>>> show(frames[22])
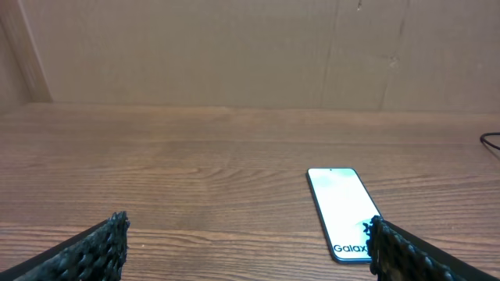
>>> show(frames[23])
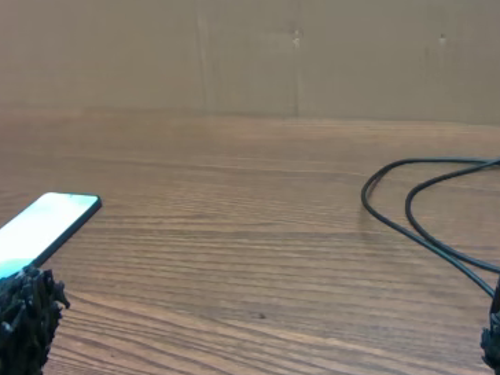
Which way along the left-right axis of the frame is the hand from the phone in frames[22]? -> left
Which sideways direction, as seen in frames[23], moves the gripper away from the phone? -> right
